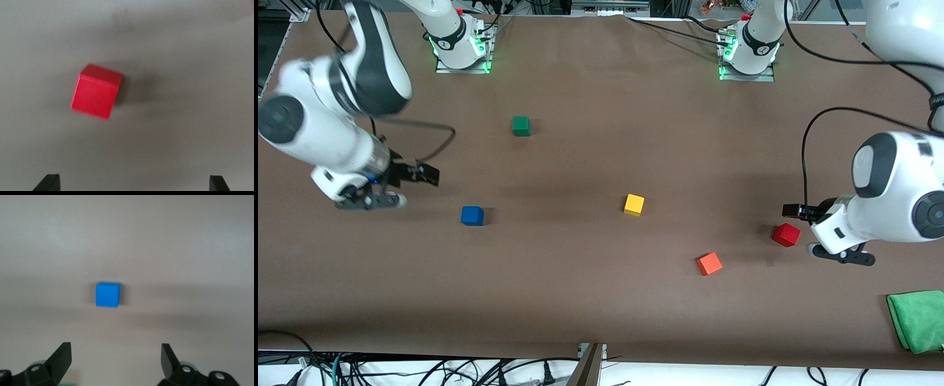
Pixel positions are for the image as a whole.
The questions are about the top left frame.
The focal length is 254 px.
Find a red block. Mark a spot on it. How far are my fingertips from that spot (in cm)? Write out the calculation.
Where the fingertips would meet: pixel (135, 181), depth ≈ 16.4 cm
Red block: pixel (97, 90), depth ≈ 29.5 cm
Ahead = object depth - fingertip depth = 29.5 - 16.4 = 13.1 cm
Right of the fingertips ≈ -5.3 cm
Down from the fingertips ≈ -5.6 cm
Total distance = √(ahead² + right² + down²) = √(13.1² + (-5.3)² + (-5.6)²) = 15.2 cm
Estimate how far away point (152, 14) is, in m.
0.318
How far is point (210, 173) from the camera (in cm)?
40.1
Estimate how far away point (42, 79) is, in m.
0.340
